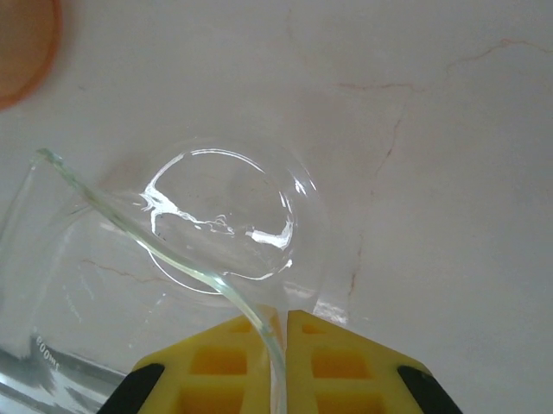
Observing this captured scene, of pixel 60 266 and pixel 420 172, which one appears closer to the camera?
pixel 420 172

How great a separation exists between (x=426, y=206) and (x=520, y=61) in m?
0.085

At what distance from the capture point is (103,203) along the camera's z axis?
196 mm

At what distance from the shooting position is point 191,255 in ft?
0.650

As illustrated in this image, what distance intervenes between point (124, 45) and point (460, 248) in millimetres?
215

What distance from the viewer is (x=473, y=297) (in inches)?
7.57

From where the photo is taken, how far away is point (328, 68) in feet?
0.578

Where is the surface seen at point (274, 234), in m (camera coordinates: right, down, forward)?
(0.000, 0.015, 0.192)

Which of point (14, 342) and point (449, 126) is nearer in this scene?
point (449, 126)

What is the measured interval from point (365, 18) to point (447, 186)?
98 mm

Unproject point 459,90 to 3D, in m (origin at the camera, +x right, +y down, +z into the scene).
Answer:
(0.095, -0.060, 0.173)

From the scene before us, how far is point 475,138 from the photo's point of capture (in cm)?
17.7

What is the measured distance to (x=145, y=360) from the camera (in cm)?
6.6

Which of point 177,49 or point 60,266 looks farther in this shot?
point 60,266

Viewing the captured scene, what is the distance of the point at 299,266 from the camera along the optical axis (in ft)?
0.643

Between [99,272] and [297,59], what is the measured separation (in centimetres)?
16.8

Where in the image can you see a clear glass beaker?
(227, 216)

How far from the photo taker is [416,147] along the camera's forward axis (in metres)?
0.180
